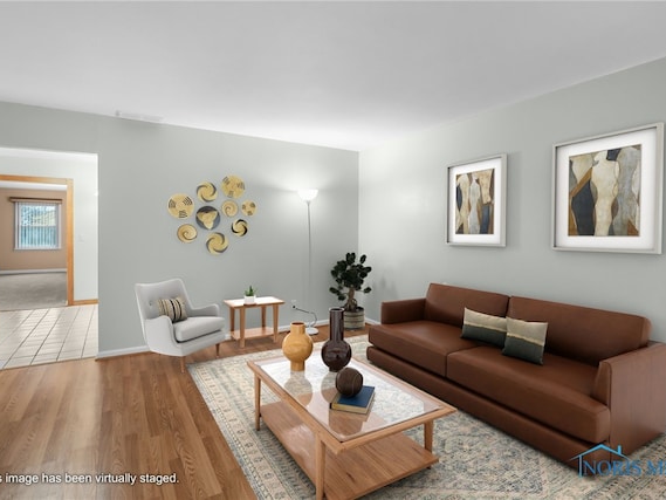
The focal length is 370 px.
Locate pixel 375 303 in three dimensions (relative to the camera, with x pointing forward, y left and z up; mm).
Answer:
(5451, -613, -786)

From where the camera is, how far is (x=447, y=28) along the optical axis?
231 centimetres

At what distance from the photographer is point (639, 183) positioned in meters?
2.69

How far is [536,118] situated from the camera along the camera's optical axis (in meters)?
3.35

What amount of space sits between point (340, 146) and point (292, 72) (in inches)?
99.4

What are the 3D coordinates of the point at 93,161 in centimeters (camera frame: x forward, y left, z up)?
(664, 431, 160)

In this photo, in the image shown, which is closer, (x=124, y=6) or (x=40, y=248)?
(x=124, y=6)

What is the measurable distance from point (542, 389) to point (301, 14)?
263cm

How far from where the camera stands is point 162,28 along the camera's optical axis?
2290 mm

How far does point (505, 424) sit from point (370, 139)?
367 centimetres

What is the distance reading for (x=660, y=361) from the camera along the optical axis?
2.39 meters

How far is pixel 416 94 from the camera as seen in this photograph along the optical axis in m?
3.38

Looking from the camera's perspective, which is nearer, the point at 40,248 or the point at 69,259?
the point at 69,259

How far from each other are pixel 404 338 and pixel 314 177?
284 cm

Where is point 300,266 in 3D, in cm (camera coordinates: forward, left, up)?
(522, 46, -23)

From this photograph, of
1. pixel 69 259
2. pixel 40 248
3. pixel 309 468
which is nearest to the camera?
pixel 309 468

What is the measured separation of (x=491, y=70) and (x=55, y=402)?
430cm

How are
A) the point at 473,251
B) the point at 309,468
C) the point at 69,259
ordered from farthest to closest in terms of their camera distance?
the point at 69,259
the point at 473,251
the point at 309,468

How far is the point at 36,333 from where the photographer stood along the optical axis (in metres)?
4.89

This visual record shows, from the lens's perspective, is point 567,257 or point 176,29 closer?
point 176,29

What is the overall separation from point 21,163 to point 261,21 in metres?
6.16

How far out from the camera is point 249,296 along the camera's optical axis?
4.44 m

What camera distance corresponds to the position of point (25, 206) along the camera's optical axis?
10.4m
